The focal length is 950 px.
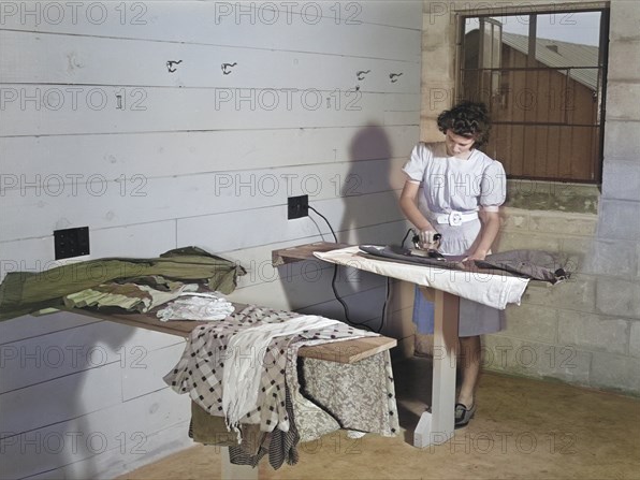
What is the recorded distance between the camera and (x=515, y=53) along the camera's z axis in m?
4.92

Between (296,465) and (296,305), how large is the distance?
0.91 metres

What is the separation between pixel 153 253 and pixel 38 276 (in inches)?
21.8

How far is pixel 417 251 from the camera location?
158 inches

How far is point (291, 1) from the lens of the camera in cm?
425

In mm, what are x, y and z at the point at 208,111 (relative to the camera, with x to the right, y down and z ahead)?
(-452, -524, 3881)

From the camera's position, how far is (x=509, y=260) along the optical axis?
3.85m

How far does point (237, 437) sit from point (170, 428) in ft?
4.35

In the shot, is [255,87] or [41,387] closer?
[41,387]

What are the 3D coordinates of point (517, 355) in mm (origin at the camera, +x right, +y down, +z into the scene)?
(1053, 620, 5098)

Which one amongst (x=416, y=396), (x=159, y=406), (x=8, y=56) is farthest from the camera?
(x=416, y=396)

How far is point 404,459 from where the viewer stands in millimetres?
3963

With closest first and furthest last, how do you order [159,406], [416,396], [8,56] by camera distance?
[8,56] < [159,406] < [416,396]

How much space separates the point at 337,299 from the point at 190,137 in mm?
1367

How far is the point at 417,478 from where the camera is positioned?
3.78m

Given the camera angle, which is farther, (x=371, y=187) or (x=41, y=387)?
(x=371, y=187)

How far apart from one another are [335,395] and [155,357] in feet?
4.29

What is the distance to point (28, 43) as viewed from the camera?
3.18m

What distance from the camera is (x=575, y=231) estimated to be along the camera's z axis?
4.80 m

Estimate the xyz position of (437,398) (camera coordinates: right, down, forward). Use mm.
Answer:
(513, 694, 4164)

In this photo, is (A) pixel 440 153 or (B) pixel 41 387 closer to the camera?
(B) pixel 41 387

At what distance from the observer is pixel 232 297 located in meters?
4.08

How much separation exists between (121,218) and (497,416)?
2056 mm
